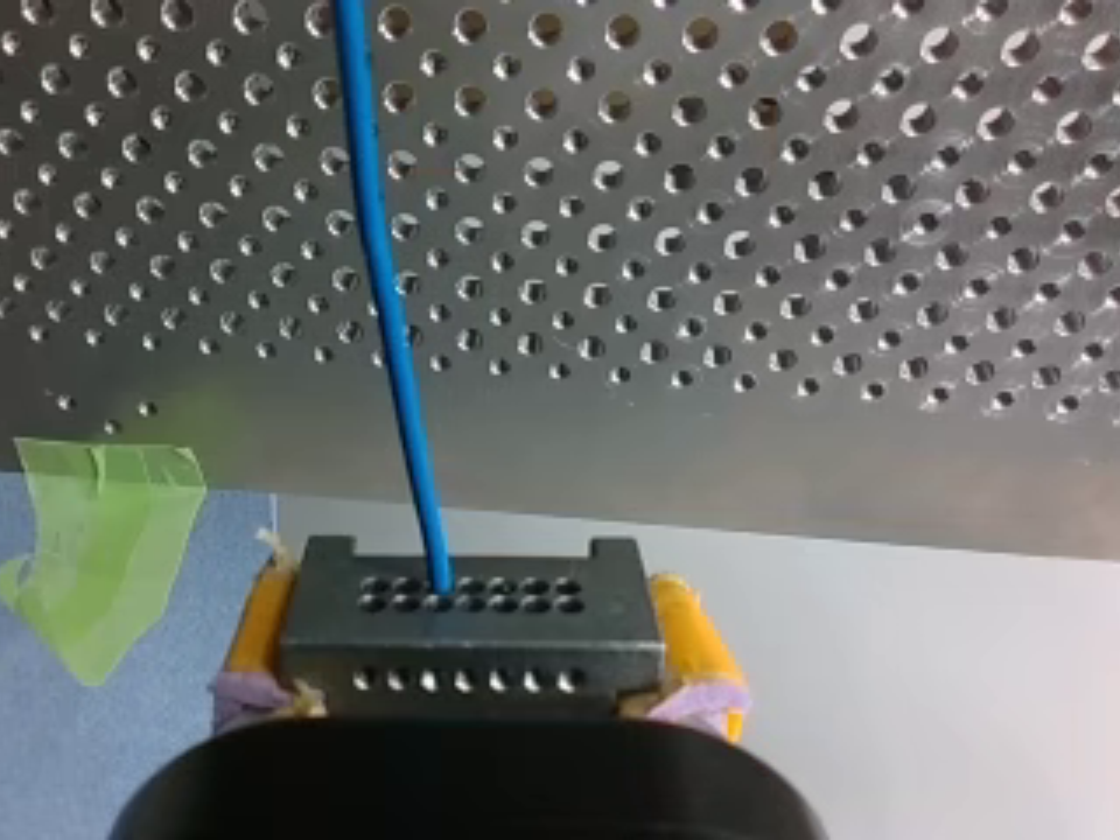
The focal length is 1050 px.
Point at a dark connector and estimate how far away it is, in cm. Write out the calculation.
Position in the image: (467, 649)
Edge pixels: (281, 625), (656, 630)
Apparent size = √((656 - 281)² + (630 - 625)²) = 375 px
Physical size ≈ 4.0 cm
Depth = focal length · physical size / apparent size = 1050 · 4.0 / 375 = 11.2 cm
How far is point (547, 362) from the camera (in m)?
0.349
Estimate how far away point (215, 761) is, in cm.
8.4
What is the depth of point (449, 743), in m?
0.085
